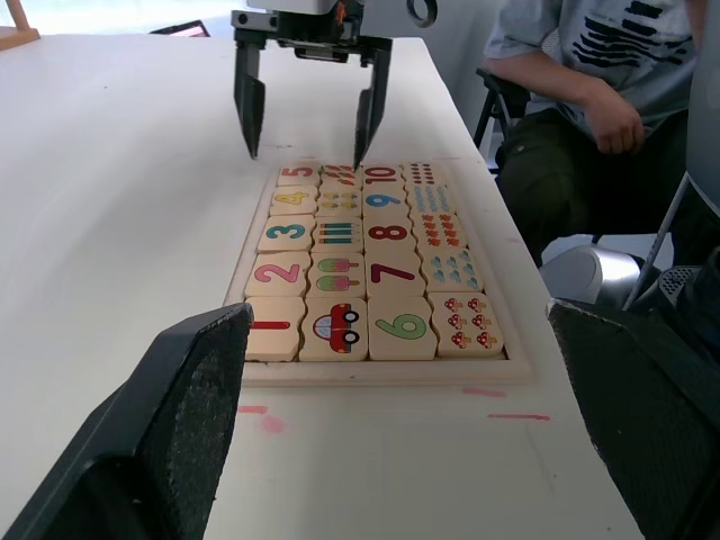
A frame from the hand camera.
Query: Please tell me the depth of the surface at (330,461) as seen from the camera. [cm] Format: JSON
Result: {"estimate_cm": 14.8}
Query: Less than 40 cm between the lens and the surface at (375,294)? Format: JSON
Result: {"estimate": true}
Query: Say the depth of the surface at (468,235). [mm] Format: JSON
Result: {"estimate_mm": 255}
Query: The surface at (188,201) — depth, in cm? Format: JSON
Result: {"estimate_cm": 28.6}
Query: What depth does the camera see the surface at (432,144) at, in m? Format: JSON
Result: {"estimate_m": 0.370}
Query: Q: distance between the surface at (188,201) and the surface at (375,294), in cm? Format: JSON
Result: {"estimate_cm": 15.2}
